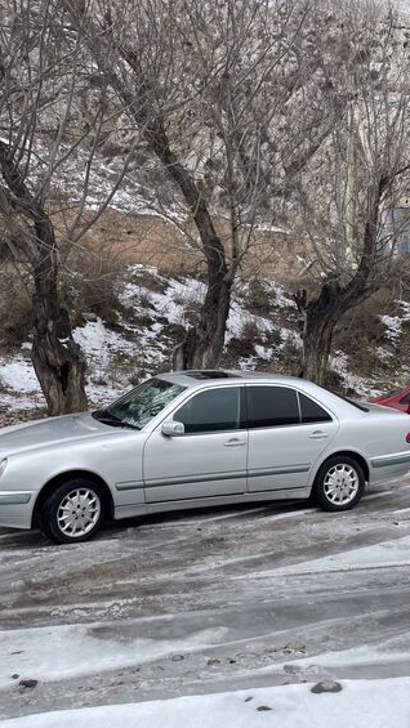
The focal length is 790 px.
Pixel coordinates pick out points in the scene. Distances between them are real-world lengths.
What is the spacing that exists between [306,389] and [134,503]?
7.16 feet

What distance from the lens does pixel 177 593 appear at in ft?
18.2

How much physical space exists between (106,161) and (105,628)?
878 cm

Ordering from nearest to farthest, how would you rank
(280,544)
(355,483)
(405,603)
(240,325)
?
(405,603) < (280,544) < (355,483) < (240,325)

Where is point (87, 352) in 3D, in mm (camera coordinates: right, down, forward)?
(-2940, -288, 19696)

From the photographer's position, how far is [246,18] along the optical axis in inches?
485

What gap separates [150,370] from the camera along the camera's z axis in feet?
63.5

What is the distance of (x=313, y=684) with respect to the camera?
4059 millimetres

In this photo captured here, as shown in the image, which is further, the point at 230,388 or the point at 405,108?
the point at 405,108

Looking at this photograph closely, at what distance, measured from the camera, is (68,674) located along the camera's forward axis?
4.21 meters

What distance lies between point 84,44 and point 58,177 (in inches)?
115

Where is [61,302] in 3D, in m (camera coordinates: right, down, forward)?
(-2.26, -0.97, 12.42)

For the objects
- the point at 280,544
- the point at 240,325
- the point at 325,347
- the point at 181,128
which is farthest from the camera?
the point at 240,325

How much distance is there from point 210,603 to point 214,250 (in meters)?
8.33

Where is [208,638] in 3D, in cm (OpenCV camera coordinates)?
(2, 165, 472)

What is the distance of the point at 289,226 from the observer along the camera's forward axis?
15138mm

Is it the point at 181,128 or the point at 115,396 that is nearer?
the point at 181,128

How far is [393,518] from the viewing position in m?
7.72

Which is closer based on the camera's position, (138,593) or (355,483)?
(138,593)

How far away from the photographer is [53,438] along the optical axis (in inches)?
277

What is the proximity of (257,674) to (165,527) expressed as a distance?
3175 mm

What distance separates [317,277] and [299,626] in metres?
13.3

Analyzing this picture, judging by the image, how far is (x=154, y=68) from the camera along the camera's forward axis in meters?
11.1
